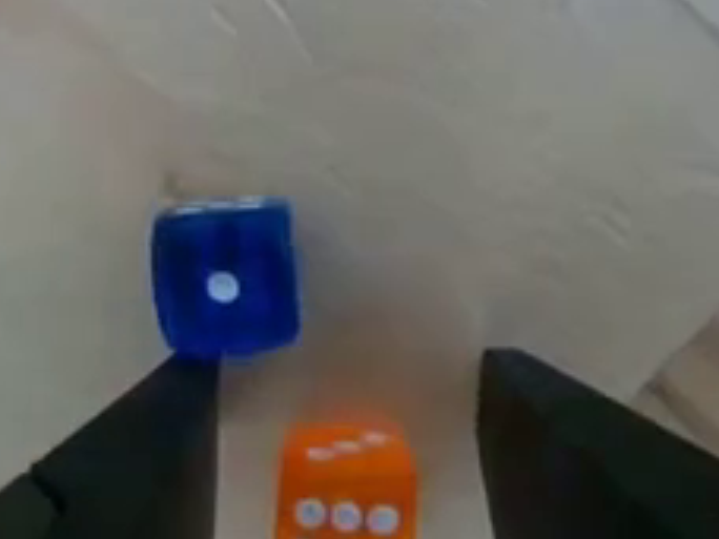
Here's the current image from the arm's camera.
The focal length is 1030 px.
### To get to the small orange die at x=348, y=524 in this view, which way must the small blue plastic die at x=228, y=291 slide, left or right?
right

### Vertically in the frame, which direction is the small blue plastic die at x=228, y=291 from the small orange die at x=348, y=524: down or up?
up

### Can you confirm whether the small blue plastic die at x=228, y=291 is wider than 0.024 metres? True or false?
False

